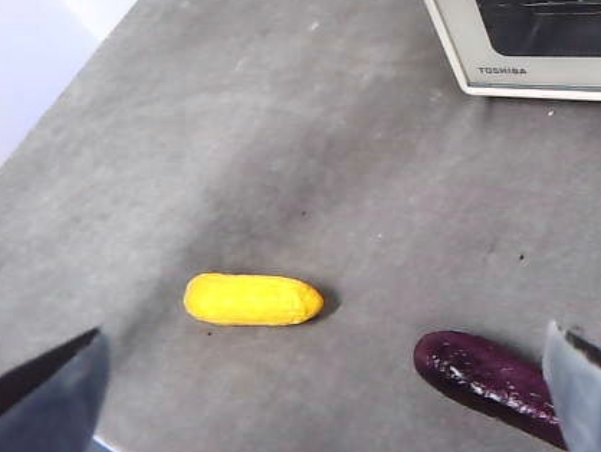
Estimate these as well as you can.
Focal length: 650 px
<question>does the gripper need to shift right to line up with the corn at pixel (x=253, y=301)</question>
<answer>no</answer>
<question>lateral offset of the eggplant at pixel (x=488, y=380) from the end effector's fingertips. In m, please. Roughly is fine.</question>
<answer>0.10 m to the right, roughly.</answer>
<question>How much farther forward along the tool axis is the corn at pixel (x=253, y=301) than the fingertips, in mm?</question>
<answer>Approximately 350 mm.</answer>
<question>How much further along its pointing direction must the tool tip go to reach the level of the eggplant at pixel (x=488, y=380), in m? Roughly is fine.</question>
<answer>It's 0.23 m.</answer>
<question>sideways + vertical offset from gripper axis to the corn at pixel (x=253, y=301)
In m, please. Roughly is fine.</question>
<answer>The gripper should go 0.07 m to the left and 0.18 m down.</answer>
